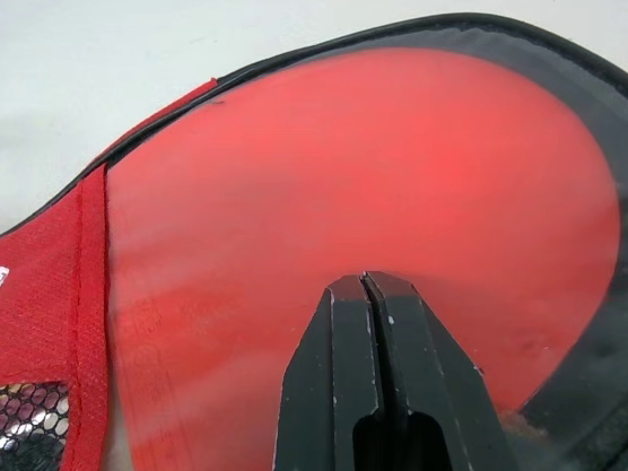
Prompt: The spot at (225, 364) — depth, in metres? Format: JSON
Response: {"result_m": 0.112}

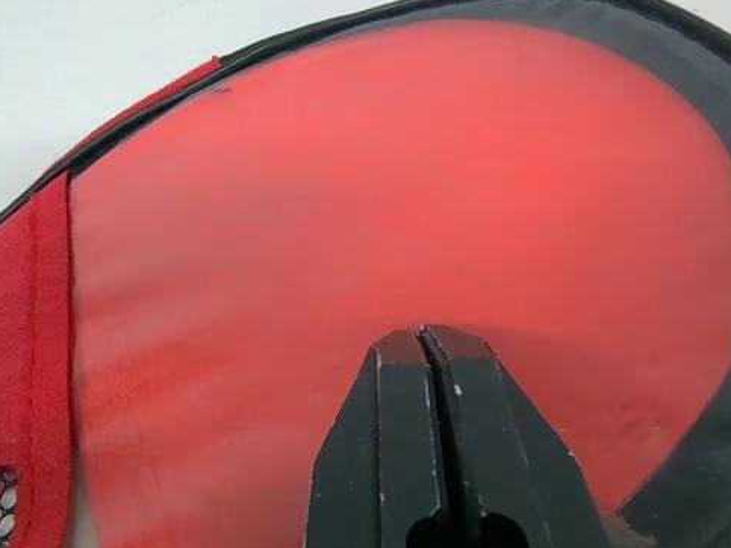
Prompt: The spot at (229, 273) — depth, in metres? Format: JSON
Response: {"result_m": 0.133}

